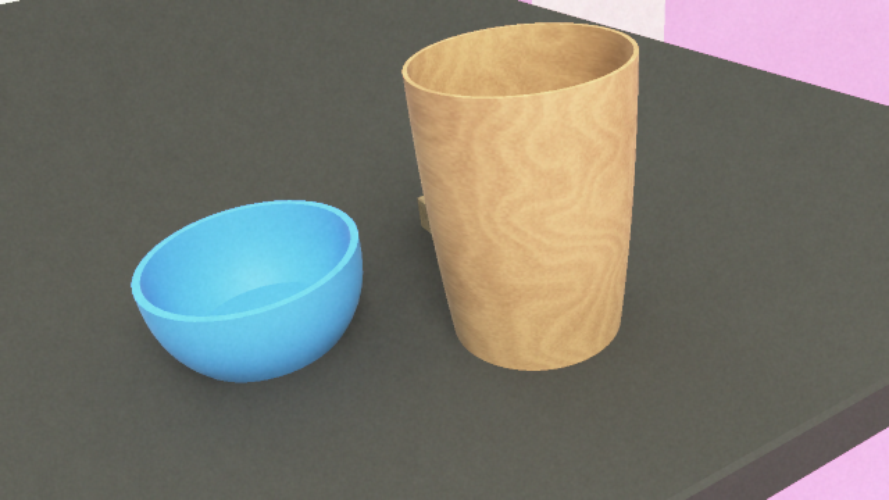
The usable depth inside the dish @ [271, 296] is 40 mm.
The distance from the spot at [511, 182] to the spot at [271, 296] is 168 mm.
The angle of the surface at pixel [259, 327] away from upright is 2°.
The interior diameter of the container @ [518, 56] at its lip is 83 mm.
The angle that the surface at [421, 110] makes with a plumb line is 1°.
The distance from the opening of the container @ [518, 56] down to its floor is 115 mm.
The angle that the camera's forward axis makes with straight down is 59°.
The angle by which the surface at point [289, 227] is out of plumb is 6°.
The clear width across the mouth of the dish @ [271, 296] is 93 mm.
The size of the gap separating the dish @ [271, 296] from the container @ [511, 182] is 35 mm.
